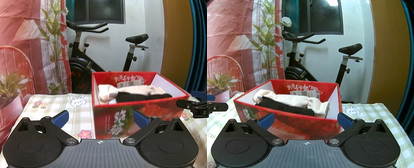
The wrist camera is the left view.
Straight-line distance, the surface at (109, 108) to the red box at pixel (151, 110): 0.113 meters.
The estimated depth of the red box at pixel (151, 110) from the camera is 0.229 meters.
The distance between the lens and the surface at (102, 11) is 1.177 meters.
